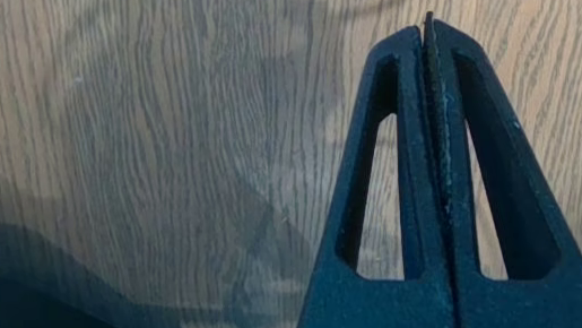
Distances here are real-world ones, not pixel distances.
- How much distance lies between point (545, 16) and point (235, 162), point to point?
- 8.4 inches
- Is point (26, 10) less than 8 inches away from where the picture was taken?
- no
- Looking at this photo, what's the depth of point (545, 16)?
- 16.0 inches
